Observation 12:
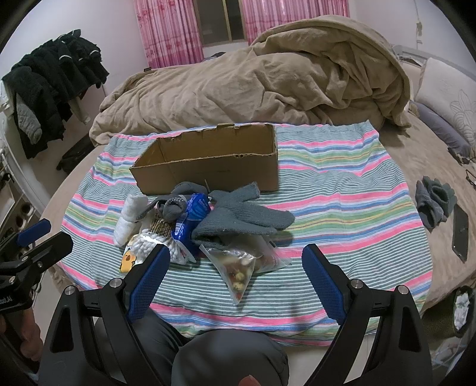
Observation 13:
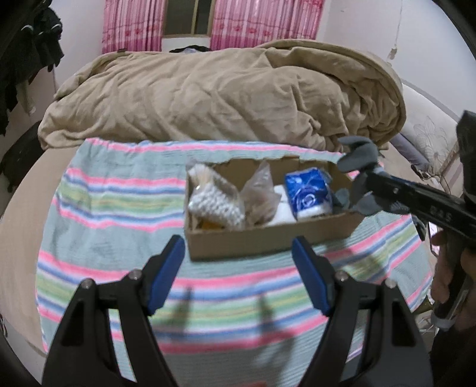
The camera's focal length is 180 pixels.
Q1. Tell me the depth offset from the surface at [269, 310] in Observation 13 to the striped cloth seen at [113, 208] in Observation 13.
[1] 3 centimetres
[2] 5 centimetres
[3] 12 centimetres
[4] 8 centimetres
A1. 4

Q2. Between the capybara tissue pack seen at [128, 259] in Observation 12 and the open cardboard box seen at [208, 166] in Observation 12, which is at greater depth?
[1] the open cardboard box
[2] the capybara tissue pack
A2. 1

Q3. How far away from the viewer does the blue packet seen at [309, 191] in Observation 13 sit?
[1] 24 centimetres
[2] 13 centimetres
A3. 1

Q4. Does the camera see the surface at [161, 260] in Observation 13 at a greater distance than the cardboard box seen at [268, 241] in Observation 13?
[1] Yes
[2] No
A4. 2

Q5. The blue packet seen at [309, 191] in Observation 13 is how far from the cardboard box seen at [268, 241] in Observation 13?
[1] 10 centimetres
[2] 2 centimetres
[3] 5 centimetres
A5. 1

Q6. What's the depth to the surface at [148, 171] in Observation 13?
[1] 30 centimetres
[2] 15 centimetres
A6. 1

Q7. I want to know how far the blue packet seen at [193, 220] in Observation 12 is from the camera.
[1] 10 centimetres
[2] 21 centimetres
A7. 2

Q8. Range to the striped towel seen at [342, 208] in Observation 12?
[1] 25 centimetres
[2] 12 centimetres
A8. 1

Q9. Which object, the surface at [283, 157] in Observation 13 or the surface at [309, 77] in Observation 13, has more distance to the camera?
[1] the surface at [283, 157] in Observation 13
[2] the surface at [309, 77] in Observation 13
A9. 2

